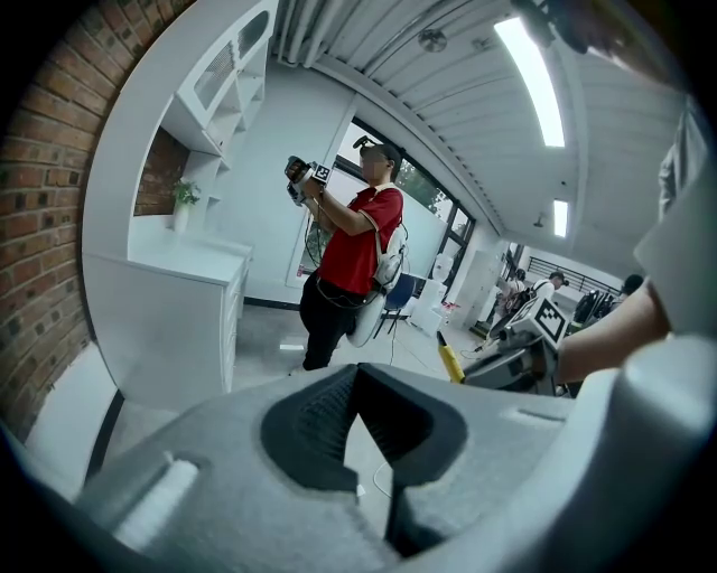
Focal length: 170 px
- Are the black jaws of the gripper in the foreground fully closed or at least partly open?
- Partly open
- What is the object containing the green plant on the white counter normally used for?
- It is normally used for holding plants or flowers.
- If I drew a straight line from pixel (x=342, y=356) to the red shirt at (x=360, y=246), how long would it be (centimeters)? Roughly is fine.
- 109 cm
- How distant is pixel (x=440, y=185) from pixel (x=441, y=200) (centimeters)? Roughly is fine.
- 29 cm
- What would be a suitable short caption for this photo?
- People using hand-held devices indoors
- How far is the red shirt at (x=360, y=246) from where the picture was taken (centimeters)? Roughly is fine.
- 83 cm
